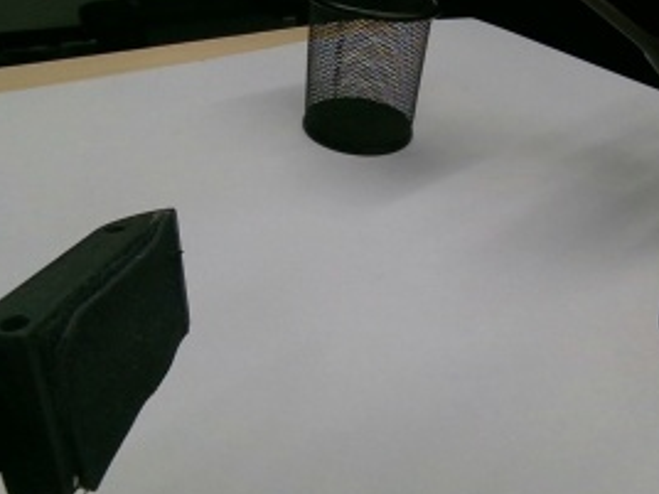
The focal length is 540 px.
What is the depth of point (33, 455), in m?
0.06
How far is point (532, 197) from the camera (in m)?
0.37
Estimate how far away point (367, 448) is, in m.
0.20
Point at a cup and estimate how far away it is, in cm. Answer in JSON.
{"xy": [370, 13], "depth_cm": 31.6}
